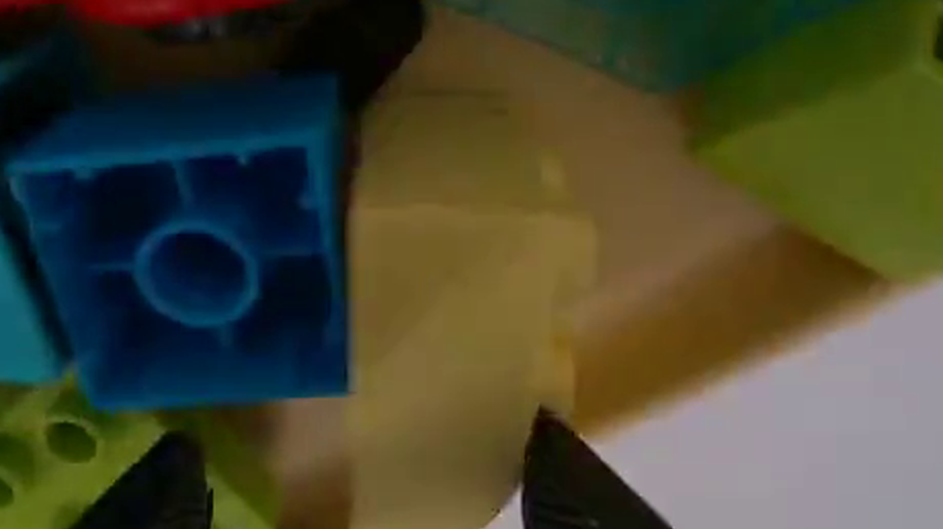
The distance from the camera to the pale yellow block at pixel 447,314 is 8.1 centimetres.
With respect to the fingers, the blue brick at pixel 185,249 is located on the left.
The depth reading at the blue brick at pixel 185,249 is 8.5 centimetres.
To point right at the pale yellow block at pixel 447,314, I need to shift 0.8 centimetres to the right and 2.5 centimetres up.
